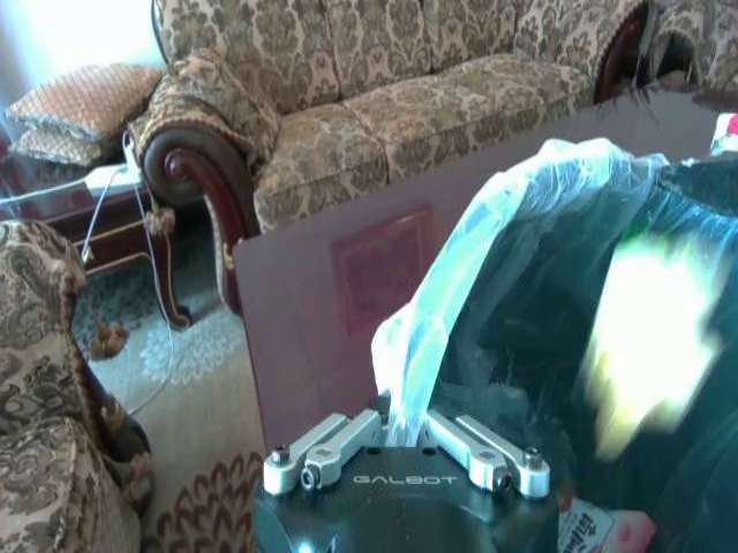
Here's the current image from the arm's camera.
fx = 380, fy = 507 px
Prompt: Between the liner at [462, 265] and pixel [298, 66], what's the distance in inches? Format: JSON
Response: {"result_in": 71.7}

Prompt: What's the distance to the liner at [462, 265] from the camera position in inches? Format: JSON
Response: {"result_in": 7.5}

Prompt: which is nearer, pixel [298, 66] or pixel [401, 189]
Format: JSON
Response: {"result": "pixel [401, 189]"}

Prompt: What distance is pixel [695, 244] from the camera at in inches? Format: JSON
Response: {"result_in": 9.2}

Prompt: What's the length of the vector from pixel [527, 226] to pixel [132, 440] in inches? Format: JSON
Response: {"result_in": 46.5}

